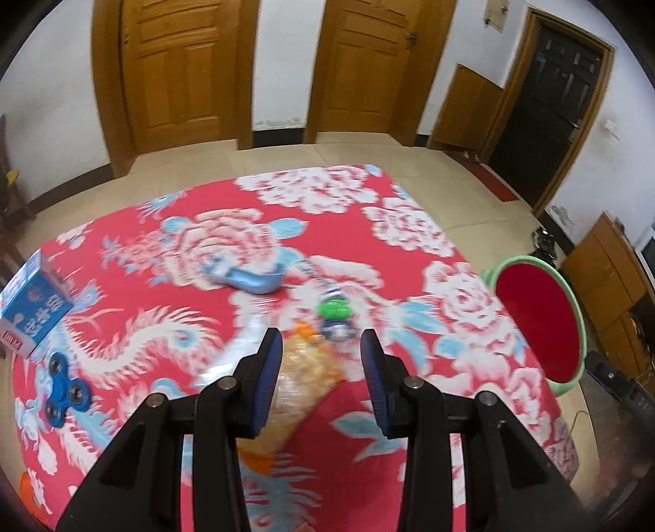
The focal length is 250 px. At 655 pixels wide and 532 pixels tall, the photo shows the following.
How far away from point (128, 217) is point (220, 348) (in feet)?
0.73

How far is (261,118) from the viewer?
1341 mm

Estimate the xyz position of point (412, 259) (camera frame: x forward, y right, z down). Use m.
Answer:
(0.259, 0.095, -0.012)

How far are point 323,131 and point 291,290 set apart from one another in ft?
6.31

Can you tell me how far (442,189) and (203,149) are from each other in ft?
5.39

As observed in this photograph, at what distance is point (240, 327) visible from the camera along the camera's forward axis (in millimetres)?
187

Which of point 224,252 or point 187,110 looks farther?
point 187,110

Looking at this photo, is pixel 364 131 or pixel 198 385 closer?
pixel 198 385

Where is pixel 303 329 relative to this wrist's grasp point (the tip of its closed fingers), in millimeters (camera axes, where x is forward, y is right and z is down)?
(51, -15, 8)

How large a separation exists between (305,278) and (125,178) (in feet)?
5.57

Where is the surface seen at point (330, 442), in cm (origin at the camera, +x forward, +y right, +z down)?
(14.3, 0.4, 11.7)

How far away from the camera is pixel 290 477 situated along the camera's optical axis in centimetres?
12.3

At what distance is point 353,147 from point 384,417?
6.158 ft

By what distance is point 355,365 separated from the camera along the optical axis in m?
0.18

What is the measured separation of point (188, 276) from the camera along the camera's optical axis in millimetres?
209

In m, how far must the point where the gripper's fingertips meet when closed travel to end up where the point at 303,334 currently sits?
0.05

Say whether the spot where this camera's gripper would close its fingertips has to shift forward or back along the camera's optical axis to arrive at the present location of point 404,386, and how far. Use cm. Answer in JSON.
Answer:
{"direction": "back", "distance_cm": 5.5}

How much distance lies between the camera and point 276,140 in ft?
4.94

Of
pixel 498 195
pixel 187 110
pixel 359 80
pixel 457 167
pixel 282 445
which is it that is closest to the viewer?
pixel 282 445

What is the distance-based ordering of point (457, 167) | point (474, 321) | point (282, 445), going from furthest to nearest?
point (457, 167), point (474, 321), point (282, 445)

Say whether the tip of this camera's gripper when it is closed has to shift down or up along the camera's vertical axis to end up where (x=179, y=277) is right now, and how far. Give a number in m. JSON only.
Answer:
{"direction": "up", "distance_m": 0.029}

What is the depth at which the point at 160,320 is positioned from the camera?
177 millimetres

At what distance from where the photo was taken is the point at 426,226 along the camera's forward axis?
30.1 centimetres

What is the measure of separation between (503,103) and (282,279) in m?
2.79

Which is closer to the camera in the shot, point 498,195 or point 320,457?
point 320,457

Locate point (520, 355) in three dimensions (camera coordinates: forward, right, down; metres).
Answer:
(0.197, 0.210, 0.090)

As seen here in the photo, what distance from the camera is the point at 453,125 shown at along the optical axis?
70.41 inches
